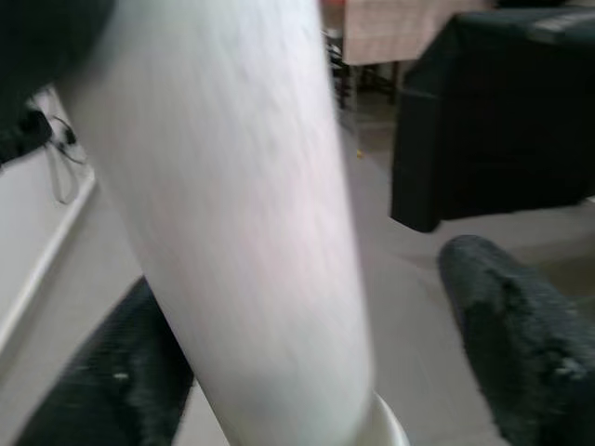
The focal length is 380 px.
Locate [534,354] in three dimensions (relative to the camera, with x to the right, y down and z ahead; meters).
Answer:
(0.039, 0.022, 0.061)

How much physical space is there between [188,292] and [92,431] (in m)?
0.025

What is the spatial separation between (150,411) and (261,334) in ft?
0.077

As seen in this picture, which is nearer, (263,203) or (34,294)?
(263,203)

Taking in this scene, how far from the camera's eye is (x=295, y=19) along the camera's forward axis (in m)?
0.058

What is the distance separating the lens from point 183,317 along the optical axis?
0.063 m

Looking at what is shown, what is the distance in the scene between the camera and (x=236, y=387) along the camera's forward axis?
0.225ft

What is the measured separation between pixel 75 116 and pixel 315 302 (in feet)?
0.162

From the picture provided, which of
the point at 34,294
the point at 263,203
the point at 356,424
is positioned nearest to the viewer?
the point at 263,203

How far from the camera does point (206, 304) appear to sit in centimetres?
6.2

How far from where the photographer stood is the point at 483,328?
0.073m

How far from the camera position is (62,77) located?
0.057 metres

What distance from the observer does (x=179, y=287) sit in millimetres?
61

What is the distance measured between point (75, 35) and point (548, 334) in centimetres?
8.4

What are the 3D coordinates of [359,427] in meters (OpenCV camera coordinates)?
(0.013, 0.046, 0.082)

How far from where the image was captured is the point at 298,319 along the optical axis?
0.064 meters

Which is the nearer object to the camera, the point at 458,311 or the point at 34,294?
the point at 458,311

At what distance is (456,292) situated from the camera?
8.5 centimetres

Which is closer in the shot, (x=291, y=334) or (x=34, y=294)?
(x=291, y=334)

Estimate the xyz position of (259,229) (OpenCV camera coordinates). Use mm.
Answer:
(-6, 2, 58)

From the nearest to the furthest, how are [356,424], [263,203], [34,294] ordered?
1. [263,203]
2. [356,424]
3. [34,294]

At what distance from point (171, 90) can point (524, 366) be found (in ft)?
0.235

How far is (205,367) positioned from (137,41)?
5.4 cm
